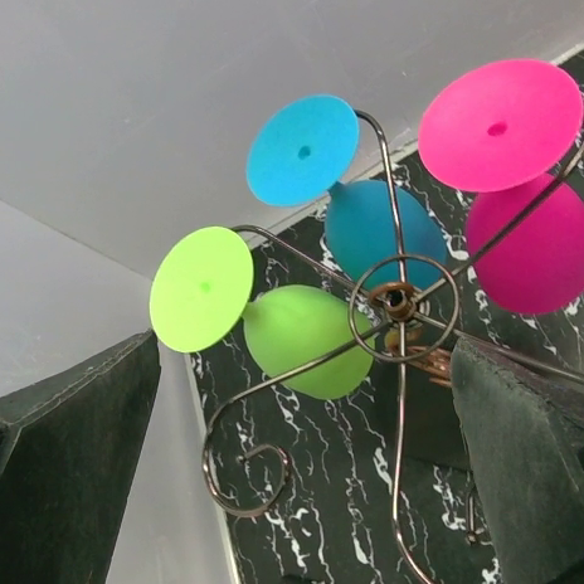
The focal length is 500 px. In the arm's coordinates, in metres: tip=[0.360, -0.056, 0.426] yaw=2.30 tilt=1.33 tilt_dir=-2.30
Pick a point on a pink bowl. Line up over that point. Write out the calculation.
Pink bowl: at (539, 268)
Where the gripper would land: (477, 463)
Gap right in the image ~ 0.078 m
Gap up in the image ~ 0.094 m
Image right, in the arm's axes = (cos(yaw), sin(yaw)) = (cos(2.30), sin(2.30)) = (-0.666, 0.746)
Image up, in the arm's axes = (-sin(yaw), cos(yaw)) = (-0.746, -0.666)
Move = gap right * image right + gap up * image up = 0.078 * (-0.666, 0.746) + 0.094 * (-0.746, -0.666) = (-0.122, -0.004) m
New position = tip + move = (0.360, -0.056) + (-0.122, -0.004) = (0.238, -0.060) m
Distance to move = sqrt((-0.122)**2 + (-0.004)**2) = 0.122 m
Lined up to begin with (within 0.02 m)? 0.122 >= 0.02, so no
